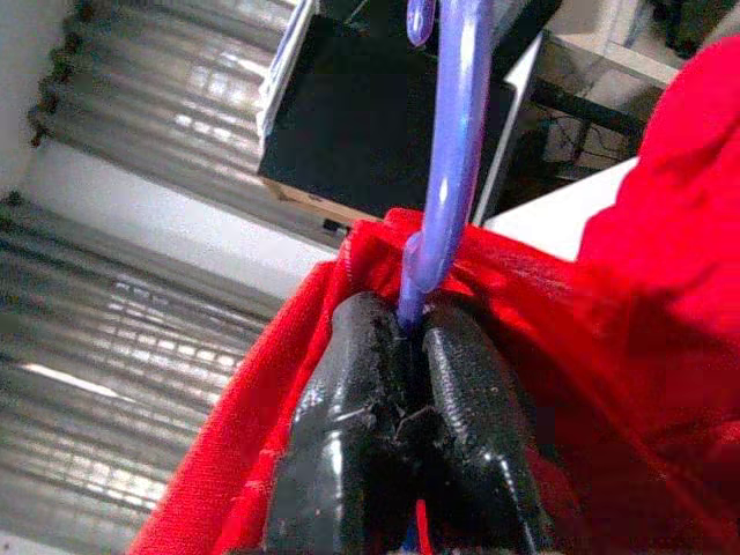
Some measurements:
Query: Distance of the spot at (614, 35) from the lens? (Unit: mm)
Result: 771
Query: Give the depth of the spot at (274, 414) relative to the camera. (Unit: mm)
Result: 91
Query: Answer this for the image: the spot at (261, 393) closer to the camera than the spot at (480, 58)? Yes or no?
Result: no
